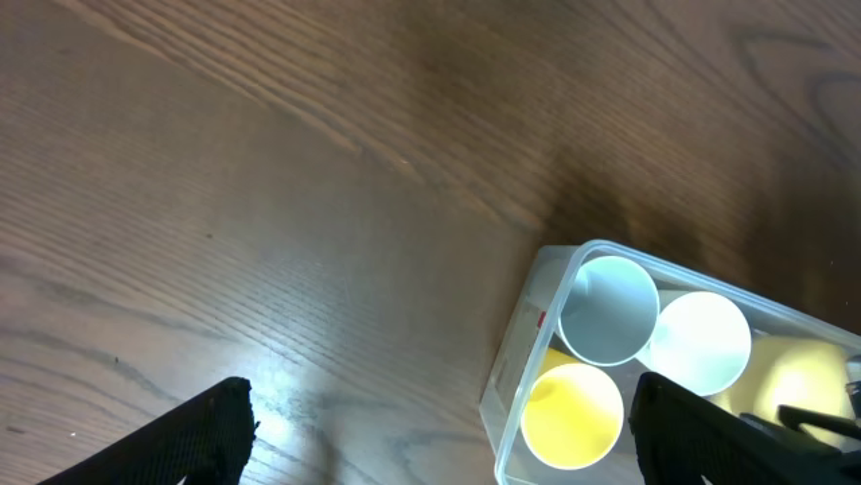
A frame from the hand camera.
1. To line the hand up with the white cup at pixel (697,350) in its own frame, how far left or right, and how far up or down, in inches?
7.7 inches right, 5.6 inches down.
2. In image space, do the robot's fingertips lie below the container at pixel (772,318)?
Yes.
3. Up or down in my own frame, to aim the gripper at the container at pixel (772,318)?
Down.
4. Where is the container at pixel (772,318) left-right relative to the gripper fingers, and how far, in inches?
10.0 inches right.
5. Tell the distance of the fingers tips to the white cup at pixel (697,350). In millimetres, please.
303 millimetres.
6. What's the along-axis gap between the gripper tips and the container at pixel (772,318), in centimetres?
19.6 centimetres.
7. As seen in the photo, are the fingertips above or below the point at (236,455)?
Above.
